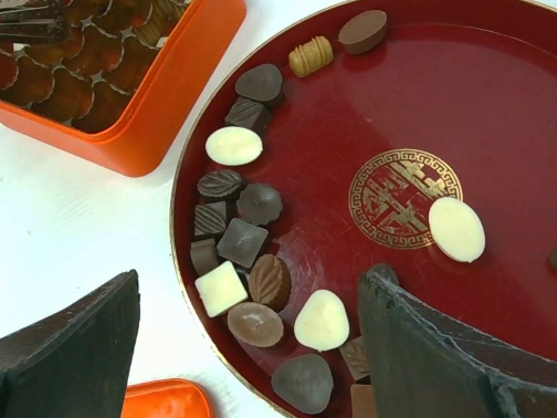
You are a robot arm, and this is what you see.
The chocolate at [301, 379] is fixed in place; which horizontal direction should the orange box at [128, 147] be shifted to reach it?
1) left
2) right
2
When the chocolate at [301, 379] is moved to the red plate at [500, 108], does it go right or left in the photo?
1) right
2) left
1
width of the chocolate at [301, 379] less than 7 cm?
1) No
2) Yes
2
vertically in the picture, does the chocolate at [301, 379] go down or up to reach the red plate at [500, 108]?
1) up
2) down
1
As seen in the frame, should the orange box at [128, 147] be carried up or down to reach the chocolate at [301, 379]?
1) down
2) up
1
